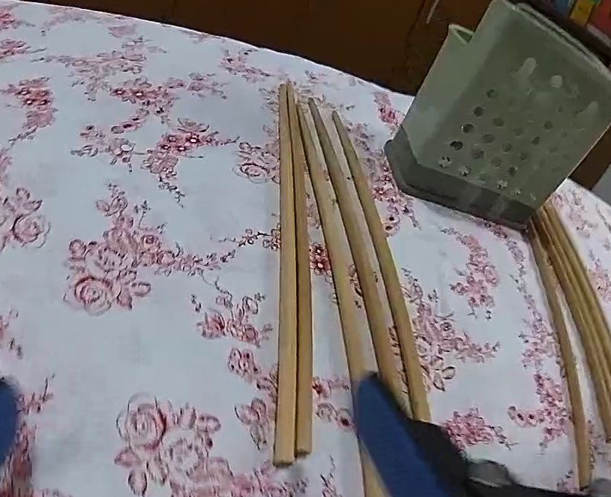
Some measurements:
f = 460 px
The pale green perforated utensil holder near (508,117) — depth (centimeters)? It's 26.0 centimeters away.
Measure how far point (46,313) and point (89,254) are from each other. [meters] My estimate is 0.034 meters.
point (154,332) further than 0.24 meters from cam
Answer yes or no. no
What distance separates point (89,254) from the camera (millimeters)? It's about 175 millimeters away.
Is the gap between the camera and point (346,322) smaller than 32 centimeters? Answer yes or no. yes
